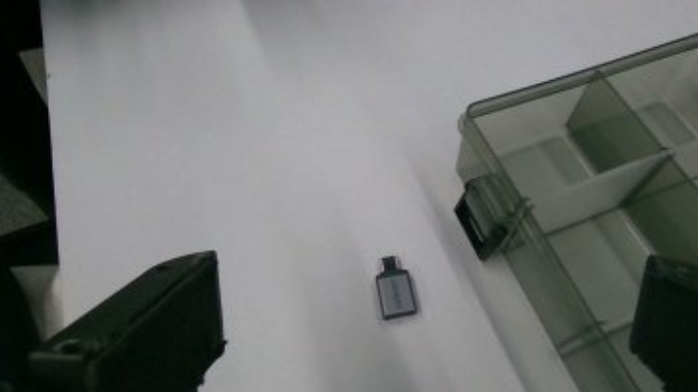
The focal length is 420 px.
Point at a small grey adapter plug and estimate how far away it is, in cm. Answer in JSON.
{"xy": [396, 294], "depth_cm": 17.4}
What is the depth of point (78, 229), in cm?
19.8
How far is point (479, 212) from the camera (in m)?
0.168
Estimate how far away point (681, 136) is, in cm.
21.4
